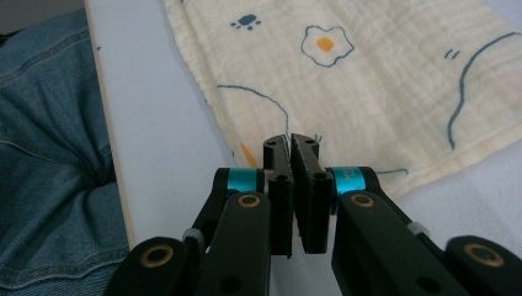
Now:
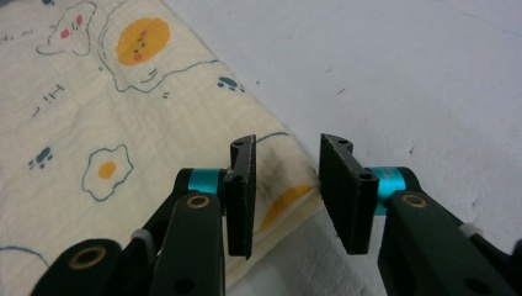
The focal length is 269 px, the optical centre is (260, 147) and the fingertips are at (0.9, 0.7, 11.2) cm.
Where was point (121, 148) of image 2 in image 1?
[336, 30]
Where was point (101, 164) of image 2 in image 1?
[318, 38]
